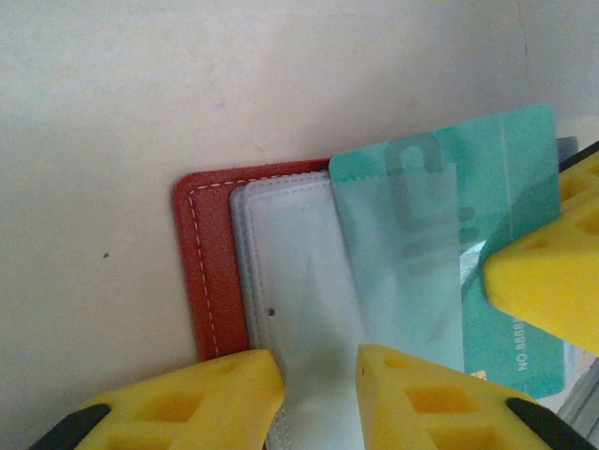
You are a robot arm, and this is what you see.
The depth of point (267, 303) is 8.6 centimetres.
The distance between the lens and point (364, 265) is 9.7 centimetres.
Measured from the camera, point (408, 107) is 11.6 centimetres away.
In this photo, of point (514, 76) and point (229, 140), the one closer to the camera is point (229, 140).
